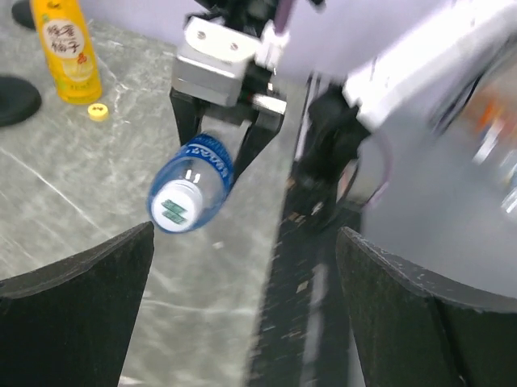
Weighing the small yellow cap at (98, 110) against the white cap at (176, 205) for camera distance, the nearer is the white cap.
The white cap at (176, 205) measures 3.5 cm across.
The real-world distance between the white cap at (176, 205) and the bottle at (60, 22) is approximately 37.9 cm.
